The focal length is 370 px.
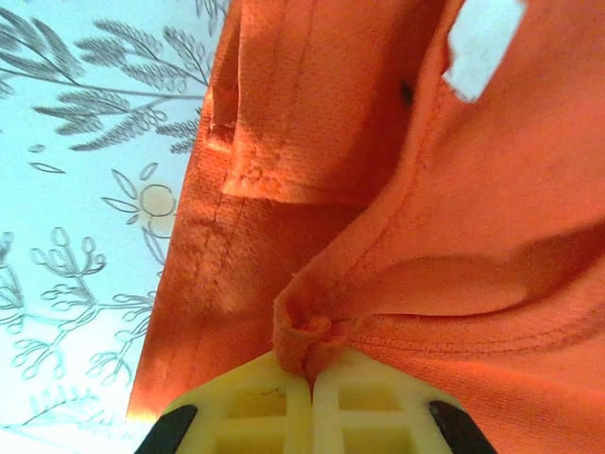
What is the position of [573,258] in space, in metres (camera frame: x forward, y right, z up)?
(0.116, 0.085, -0.010)

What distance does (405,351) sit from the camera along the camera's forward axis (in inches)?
4.53

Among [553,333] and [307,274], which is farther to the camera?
[553,333]

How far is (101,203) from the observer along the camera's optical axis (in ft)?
0.37

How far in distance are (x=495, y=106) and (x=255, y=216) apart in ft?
0.25

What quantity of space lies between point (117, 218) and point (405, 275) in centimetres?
9.0

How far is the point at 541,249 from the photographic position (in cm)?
11.6

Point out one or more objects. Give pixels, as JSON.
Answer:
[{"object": "cloth", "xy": [307, 332]}]

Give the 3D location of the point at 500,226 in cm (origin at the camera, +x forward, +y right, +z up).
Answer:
(11.4, 6.1, 0.0)

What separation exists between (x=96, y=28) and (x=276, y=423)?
0.11 metres

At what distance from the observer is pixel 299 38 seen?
92 millimetres

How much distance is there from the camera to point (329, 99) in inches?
3.83

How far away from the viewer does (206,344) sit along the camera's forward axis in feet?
0.37

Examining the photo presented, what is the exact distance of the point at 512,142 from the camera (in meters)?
0.11

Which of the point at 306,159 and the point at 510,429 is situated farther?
the point at 510,429

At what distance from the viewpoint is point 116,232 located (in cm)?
11.5

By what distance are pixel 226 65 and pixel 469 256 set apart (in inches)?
3.59
